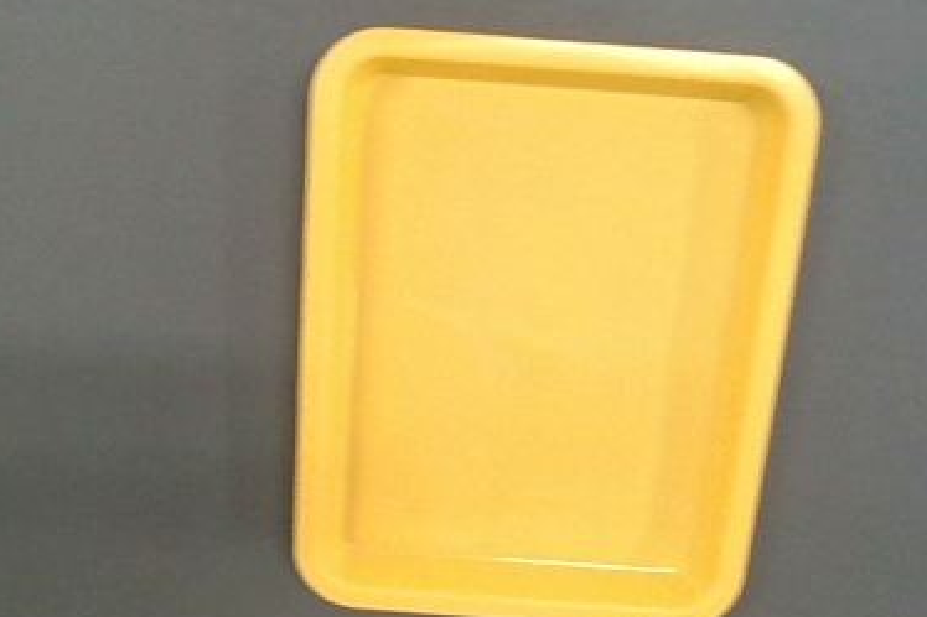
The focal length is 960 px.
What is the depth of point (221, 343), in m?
0.566
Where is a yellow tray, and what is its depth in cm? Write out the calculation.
Position in the image: (551, 325)
Endpoints: (302, 313), (784, 348)
Span in pixels = sqrt((784 - 302)^2 + (348 - 313)^2) = 483 px
Physical span ≈ 26.7 cm
Distance from the camera = focal length * physical span / span in pixels = 960 * 26.7 / 483 = 53.1 cm
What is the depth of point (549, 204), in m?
0.537
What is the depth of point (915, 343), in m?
0.553
